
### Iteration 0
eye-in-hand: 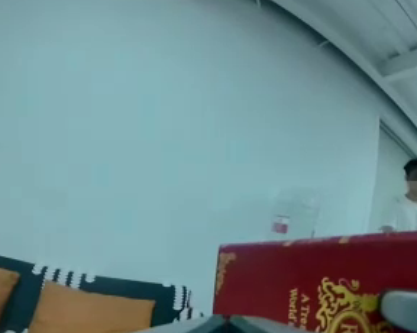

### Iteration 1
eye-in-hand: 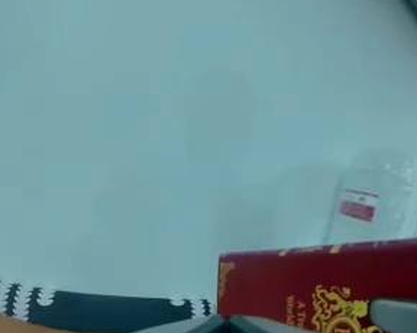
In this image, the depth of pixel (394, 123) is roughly 38.3 inches.
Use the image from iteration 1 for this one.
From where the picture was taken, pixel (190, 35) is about 23.8 inches away.
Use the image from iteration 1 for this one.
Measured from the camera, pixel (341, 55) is 31.8 inches away.
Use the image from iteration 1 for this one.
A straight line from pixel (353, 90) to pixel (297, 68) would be 13.0 inches long.
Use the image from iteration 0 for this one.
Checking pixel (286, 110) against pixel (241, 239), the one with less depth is pixel (241, 239).
